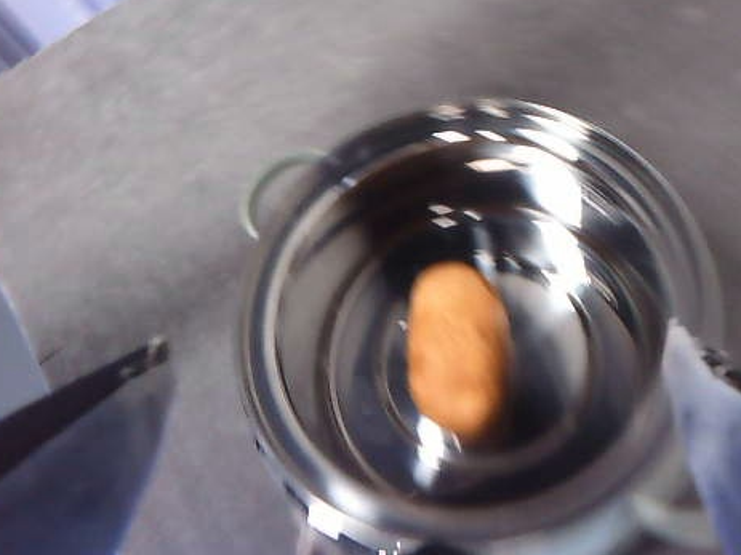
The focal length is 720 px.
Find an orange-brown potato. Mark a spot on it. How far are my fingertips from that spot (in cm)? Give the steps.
Where the fingertips would meet: at (424, 359), depth ≈ 13.4 cm
Orange-brown potato: at (456, 349), depth ≈ 37.5 cm
Ahead = object depth − fingertip depth = 37.5 − 13.4 = 24.1 cm
Right of the fingertips ≈ 1.6 cm
Down from the fingertips ≈ 4.2 cm
Distance = √(ahead² + right² + down²) = √(24.1² + 1.6² + 4.2²) = 24.5 cm
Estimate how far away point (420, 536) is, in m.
0.312
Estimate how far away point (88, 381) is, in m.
0.109
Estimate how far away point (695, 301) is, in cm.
34.1
